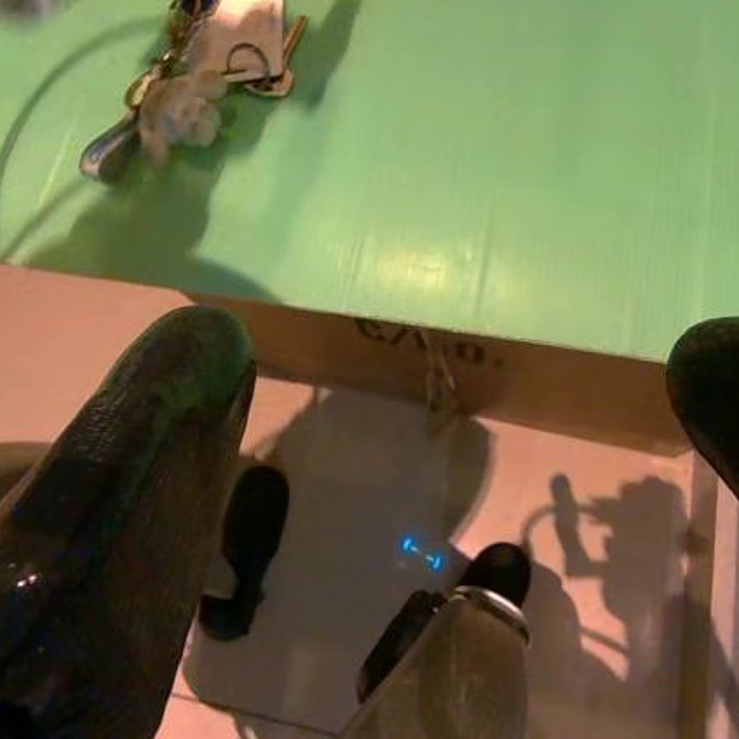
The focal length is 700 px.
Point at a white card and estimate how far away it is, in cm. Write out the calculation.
Location: (237, 42)
Endpoints: (204, 23), (283, 23)
Apparent span = 283 − 204 = 79 px
True span ≈ 4.3 cm
Distance = focal length × true span / apparent span = 700 × 4.3 / 79 = 38.1 cm
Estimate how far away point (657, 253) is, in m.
0.30
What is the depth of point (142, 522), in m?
0.07
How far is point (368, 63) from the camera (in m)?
0.36
